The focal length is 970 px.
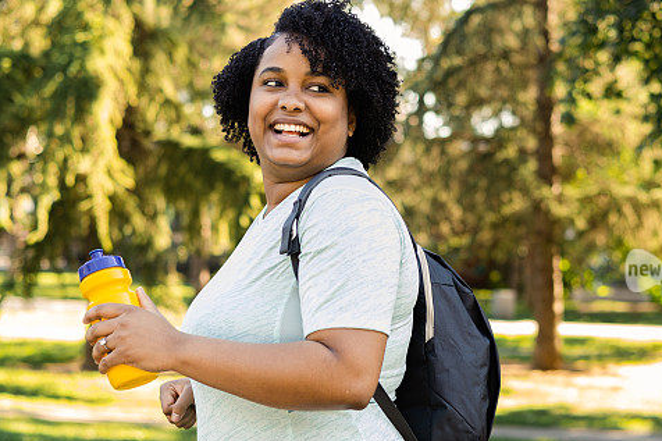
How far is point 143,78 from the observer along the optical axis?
15961mm

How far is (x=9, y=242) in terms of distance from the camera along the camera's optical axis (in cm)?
3031

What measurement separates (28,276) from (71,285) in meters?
28.0

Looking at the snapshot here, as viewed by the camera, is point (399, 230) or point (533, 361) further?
point (533, 361)

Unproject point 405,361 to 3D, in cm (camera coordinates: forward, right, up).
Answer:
(183, 14, -27)

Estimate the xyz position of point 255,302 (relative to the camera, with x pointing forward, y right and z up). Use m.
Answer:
(1.77, -0.14, -0.15)

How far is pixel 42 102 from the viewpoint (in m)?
13.4

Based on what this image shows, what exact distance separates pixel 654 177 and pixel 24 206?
11810 millimetres

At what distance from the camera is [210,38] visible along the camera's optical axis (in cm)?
2055

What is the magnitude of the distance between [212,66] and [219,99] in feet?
52.5

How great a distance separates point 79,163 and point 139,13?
3.50 m

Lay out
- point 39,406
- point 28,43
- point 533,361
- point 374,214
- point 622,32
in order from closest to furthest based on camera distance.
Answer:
point 374,214
point 622,32
point 39,406
point 28,43
point 533,361

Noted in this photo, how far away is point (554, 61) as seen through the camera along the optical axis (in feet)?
35.1

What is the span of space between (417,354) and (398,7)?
17.0 meters

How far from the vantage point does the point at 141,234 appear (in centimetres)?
1538

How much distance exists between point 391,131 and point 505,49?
16.2m

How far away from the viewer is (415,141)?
17.5 m

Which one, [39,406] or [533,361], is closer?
[39,406]

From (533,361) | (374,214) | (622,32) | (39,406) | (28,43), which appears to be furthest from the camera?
(533,361)

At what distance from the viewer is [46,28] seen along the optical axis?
51.2 ft

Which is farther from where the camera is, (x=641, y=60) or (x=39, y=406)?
(x=39, y=406)

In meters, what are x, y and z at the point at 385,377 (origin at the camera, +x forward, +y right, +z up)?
(1.78, 0.10, -0.29)

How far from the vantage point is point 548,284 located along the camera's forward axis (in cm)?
1878
